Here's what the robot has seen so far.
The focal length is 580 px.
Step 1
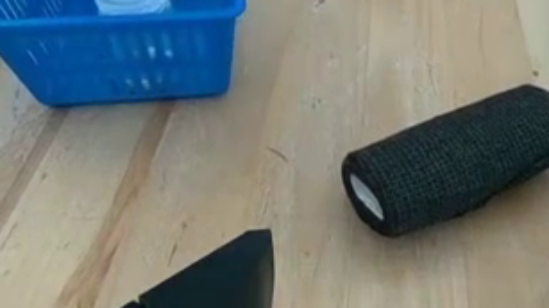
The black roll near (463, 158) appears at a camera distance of 22.7 centimeters.
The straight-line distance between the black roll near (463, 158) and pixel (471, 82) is 9.1 centimeters.
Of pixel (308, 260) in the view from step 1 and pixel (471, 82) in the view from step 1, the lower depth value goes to pixel (308, 260) in the view from step 1.
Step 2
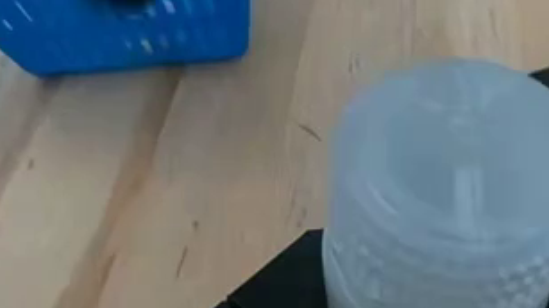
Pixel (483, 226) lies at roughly 6.0 centimeters from the camera.
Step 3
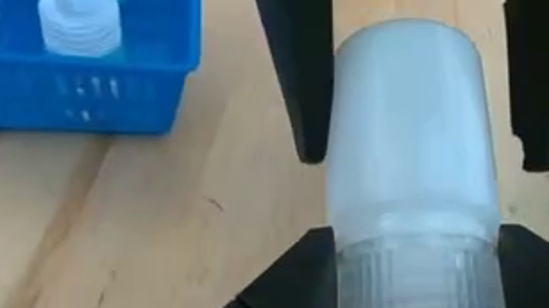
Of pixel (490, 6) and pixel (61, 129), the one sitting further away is pixel (490, 6).
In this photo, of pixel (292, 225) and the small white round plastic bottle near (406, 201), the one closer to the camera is the small white round plastic bottle near (406, 201).
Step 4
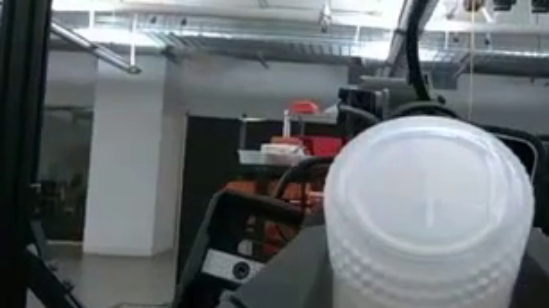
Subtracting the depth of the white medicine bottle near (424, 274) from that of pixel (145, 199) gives 503.8 centimeters.
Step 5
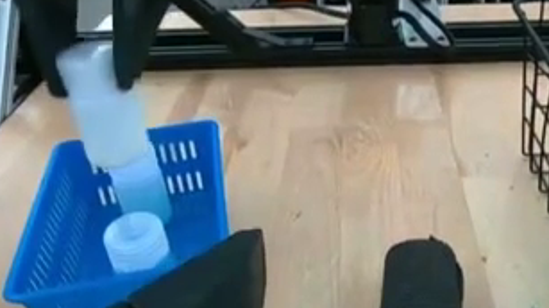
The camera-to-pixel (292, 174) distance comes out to 46.8 centimeters.
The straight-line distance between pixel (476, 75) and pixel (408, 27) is 9.6 centimeters.
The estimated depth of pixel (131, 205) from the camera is 41.2 centimeters.
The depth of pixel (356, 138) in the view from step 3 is 10.7 centimeters.
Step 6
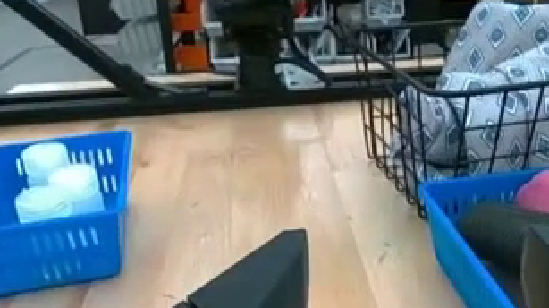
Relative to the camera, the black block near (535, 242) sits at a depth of 9.4 centimeters.
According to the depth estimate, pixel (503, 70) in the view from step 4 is 461.9 centimeters from the camera.
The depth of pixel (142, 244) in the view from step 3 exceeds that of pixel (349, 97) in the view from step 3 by 14.8 centimeters.
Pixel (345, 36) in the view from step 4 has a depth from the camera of 445.7 centimeters.
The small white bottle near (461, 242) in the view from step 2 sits 6.0 centimeters from the camera.
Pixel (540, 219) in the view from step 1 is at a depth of 24.2 centimeters.
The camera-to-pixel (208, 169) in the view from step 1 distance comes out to 26.7 centimeters.
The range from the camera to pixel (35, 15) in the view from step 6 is 69.6 centimeters.
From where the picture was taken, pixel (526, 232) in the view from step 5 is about 38.0 centimeters away.
